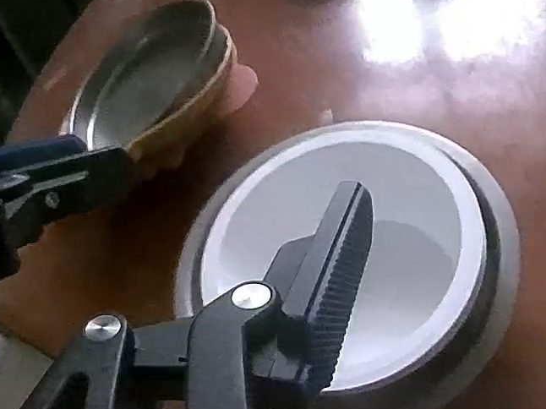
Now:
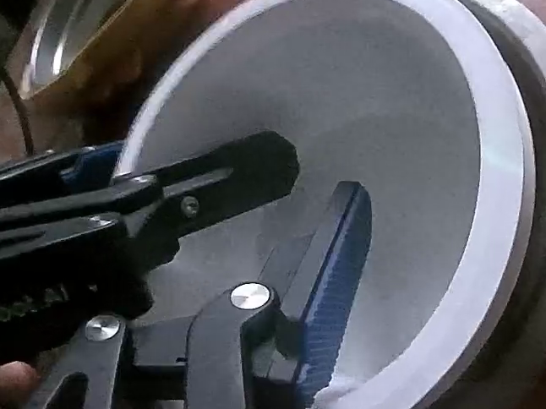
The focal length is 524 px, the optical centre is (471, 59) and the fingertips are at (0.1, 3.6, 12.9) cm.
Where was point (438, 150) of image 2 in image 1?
[419, 243]
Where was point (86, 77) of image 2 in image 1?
[138, 159]
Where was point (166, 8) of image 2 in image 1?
[206, 115]
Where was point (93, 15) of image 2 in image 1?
[127, 101]
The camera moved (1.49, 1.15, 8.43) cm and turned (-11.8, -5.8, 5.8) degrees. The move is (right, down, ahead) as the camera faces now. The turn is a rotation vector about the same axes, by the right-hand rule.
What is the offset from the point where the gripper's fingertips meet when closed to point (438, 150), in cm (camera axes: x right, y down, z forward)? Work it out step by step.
In image 1: (419, 243)
Lens distortion: small
Corrected for the turn = (419, 243) rotated by (11.8, 5.8, -5.8) degrees = (486, 130)
Disparity in x = 486 - 438 = 48 px
Pixels from centre = 486 - 471 = 15 px
Depth = (focal length * move right - pixels from centre * move ahead) / disparity = (524 * 1.49 - 15 * 8.43) / 48 = (780.76 - 126.45) / 48 = 654.31 / 48 = 13.6 cm
Right of the camera = (x - centre x) * depth / focal length = (438 - 471) * 13.6 / 524 = -0.9 cm
Down from the camera = (y - centre y) * depth / focal length = (150 - 59) * 13.6 / 524 = 2.4 cm
From the fingertips = (right, down, depth) - fingertips = (-0.9, 2.4, 13.6) - (0.1, 3.6, 12.9) = (-1.0, -1.2, 0.7) cm
Between the fingers? maybe
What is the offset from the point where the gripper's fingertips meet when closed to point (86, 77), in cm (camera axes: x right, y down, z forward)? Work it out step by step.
In image 1: (138, 159)
Lens distortion: too large to triangulate
Depth ≈ 18.8 cm
Right of the camera ≈ -17.3 cm
Down from the camera ≈ 0.8 cm
From the fingertips = (right, down, depth) - fingertips = (-17.3, 0.8, 18.8) - (0.1, 3.6, 12.9) = (-17.4, -2.8, 5.9) cm
Between the fingers? no
